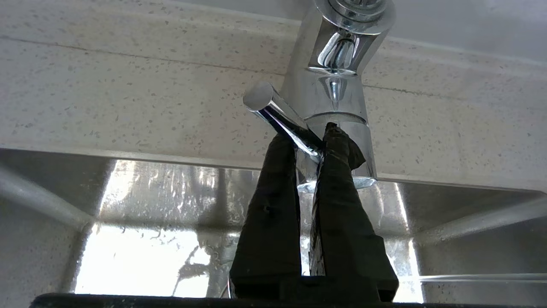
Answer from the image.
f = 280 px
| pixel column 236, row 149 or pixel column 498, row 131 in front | pixel column 236, row 149 |
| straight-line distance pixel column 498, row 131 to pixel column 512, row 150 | 0.021 metres |
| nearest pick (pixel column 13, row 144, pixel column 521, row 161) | pixel column 13, row 144 |
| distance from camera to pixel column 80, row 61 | 0.234 metres |
